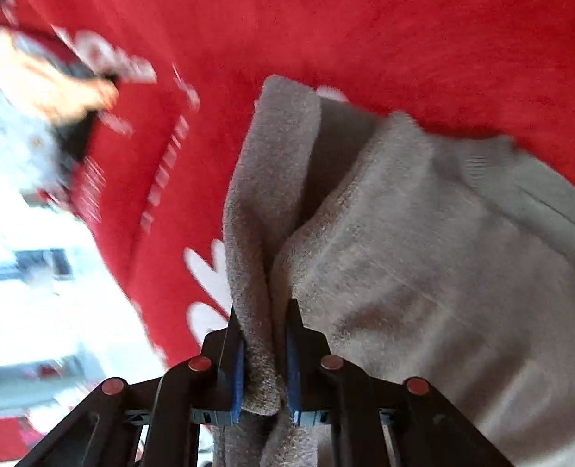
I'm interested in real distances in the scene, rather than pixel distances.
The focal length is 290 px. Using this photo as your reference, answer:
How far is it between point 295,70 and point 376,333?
0.199 m

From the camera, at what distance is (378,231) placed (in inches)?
6.03

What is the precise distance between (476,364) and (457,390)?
0.74 inches

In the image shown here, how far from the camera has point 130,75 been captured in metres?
0.553

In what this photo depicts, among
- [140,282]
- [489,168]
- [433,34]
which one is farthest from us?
[140,282]

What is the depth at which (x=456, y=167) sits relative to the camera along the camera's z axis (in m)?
0.148

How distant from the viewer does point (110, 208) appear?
54.4 cm

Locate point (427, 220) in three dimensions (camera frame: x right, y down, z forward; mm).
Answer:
(82, -8, 153)

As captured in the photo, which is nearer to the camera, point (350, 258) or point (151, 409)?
point (151, 409)

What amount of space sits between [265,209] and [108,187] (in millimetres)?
598

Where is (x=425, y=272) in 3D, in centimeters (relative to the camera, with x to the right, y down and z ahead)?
(8.0, 2.2, 14.9)

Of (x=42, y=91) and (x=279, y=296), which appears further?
(x=42, y=91)

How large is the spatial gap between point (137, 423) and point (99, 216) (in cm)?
68.6

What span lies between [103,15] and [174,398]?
43.5 cm

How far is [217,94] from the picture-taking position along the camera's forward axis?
1.061 feet

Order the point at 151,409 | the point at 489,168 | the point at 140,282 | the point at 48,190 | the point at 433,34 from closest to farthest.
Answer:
the point at 151,409 < the point at 433,34 < the point at 489,168 < the point at 140,282 < the point at 48,190

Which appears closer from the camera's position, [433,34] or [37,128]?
[433,34]

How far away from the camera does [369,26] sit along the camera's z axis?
0.115m

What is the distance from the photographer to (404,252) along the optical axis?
15.4 centimetres

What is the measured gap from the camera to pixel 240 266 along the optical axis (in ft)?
0.357

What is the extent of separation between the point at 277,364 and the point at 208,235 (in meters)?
0.231

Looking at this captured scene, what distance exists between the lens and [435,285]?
0.146 metres

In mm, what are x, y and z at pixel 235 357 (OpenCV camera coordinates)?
(-16, 38, 82)
